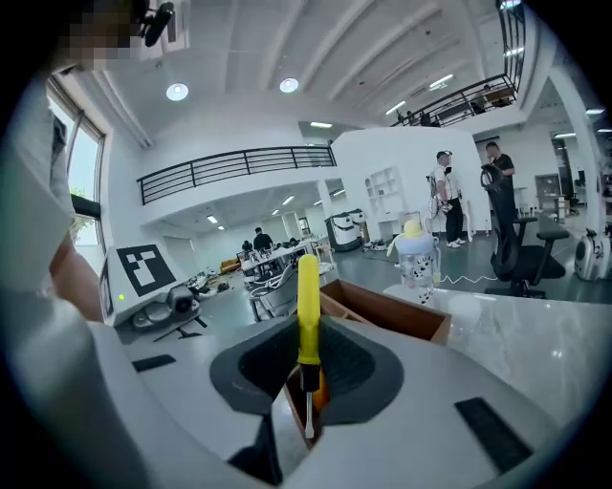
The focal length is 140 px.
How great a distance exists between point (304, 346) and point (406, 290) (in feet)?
0.960

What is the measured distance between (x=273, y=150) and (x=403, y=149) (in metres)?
3.478

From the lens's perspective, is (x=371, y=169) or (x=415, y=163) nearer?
(x=415, y=163)

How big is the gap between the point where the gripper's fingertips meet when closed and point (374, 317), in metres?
0.150

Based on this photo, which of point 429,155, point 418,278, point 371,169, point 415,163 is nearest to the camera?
point 418,278

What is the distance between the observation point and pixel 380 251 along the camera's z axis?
3109 millimetres

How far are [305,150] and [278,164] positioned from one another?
1143mm

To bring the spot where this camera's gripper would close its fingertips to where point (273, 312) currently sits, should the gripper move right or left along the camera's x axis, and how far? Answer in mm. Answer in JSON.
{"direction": "left", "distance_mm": 266}

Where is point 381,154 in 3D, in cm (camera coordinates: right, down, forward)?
(185.6, -237.9, 312.6)

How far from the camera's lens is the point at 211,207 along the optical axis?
11.541 feet

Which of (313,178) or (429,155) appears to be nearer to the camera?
(429,155)

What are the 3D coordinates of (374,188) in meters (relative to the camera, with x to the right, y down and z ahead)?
(1.815, -1.606, 3.657)

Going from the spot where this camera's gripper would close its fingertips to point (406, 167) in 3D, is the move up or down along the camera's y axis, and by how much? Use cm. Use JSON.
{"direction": "up", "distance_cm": 187.9}

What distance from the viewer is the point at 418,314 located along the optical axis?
0.416ft

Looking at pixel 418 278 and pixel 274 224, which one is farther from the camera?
pixel 274 224

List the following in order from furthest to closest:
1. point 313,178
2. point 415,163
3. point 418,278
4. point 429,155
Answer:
1. point 313,178
2. point 415,163
3. point 429,155
4. point 418,278

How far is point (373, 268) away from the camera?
7.961ft

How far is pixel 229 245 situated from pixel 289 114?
17.953ft

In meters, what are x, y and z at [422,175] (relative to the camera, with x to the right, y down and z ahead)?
(2.482, -1.562, 2.498)

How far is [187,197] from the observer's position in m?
2.777

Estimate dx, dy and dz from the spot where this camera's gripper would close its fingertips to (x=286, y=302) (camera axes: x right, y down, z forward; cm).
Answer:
(-16.3, 36.9, 92.8)

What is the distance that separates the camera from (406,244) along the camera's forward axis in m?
0.266

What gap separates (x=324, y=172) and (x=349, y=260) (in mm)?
3016

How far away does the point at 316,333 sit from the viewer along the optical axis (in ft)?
0.340

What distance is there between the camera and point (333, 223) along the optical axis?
150.59 inches

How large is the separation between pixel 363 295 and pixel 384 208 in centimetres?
406.7

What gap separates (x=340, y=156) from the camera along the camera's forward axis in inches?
165.88
